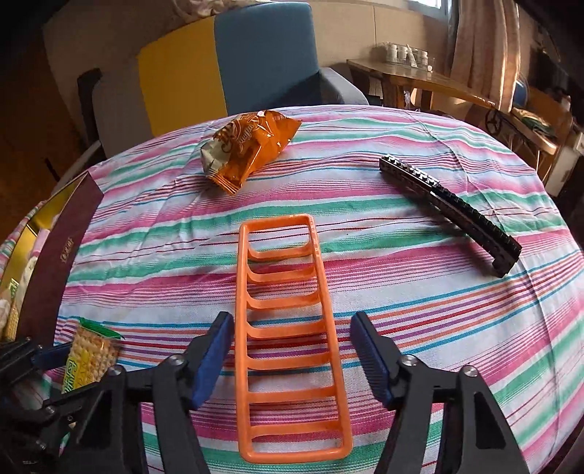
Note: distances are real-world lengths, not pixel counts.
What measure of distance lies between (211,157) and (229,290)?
0.149 m

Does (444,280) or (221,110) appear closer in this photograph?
(444,280)

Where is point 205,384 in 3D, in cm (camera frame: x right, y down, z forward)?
(-3.3, 4.9, 7.2)

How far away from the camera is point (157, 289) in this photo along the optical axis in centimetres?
14.8

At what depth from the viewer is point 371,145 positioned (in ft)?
0.758

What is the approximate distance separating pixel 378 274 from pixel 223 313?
3.80 inches

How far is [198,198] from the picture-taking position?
0.209 meters

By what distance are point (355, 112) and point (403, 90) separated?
1.532ft

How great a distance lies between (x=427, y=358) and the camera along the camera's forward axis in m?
0.101

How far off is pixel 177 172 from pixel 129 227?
0.319 ft

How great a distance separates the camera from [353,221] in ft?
0.547

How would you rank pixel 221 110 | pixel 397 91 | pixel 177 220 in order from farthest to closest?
pixel 221 110, pixel 397 91, pixel 177 220

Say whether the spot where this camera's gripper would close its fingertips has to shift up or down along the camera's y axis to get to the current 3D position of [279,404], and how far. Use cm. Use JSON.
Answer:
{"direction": "down", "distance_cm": 4.0}

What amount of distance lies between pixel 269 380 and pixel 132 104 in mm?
1161

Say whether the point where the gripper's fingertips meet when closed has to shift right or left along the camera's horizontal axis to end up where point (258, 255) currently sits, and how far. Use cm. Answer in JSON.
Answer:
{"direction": "left", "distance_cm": 2.4}

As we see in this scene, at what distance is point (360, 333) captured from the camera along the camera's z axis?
9.8 centimetres

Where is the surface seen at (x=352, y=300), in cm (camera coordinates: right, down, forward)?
(3.6, 2.6, 12.9)

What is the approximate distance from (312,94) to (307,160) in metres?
0.696

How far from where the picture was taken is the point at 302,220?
145mm

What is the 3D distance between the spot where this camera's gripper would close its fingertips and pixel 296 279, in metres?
0.024

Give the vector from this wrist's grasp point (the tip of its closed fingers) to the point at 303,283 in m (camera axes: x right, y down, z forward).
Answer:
(0.006, -0.020, 0.011)

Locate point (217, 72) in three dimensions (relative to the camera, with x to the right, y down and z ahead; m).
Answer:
(-0.281, -0.704, 0.608)

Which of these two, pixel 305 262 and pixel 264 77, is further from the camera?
pixel 264 77

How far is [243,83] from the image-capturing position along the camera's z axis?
2.136 feet

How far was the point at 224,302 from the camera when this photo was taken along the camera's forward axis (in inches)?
5.41

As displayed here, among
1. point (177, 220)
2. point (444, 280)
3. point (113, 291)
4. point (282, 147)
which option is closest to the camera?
point (444, 280)
